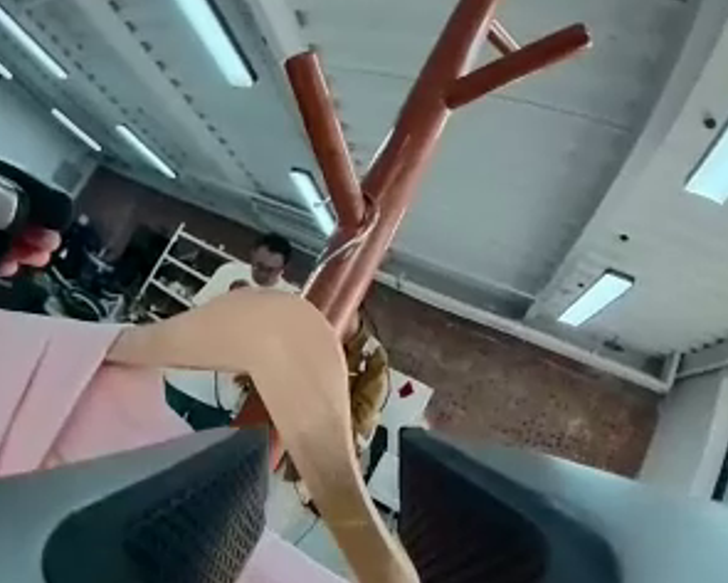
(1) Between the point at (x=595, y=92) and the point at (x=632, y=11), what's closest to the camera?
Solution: point at (x=632, y=11)
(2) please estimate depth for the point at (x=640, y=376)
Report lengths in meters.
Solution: 3.63
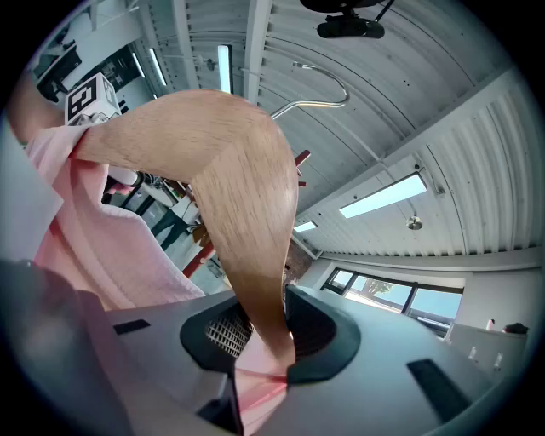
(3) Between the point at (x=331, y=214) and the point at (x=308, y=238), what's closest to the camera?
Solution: point at (x=331, y=214)
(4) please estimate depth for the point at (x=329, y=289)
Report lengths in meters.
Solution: 3.40
